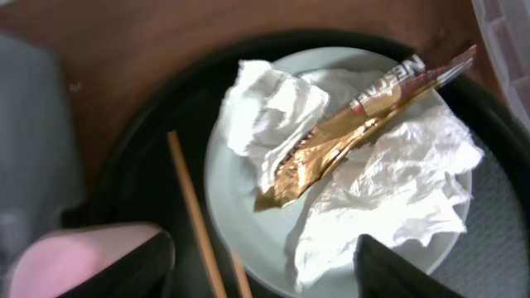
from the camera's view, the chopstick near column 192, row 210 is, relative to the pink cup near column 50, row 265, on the right.
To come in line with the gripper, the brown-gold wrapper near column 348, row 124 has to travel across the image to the left.
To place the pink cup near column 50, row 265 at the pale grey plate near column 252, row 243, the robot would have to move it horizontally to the right in the image.
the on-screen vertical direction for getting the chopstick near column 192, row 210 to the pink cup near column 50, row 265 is down
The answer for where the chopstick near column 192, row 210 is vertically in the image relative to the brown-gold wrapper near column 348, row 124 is down.
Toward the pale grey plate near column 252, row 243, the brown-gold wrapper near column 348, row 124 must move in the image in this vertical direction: down.
